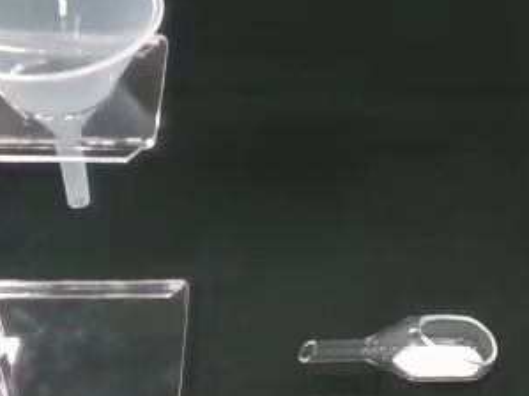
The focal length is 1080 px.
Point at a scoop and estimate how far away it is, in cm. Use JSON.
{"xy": [411, 352], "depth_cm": 58.4}
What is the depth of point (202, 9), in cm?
82.2
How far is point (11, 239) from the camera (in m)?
0.64
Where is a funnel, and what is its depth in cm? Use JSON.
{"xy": [48, 20], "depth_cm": 46.0}
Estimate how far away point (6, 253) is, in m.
0.63
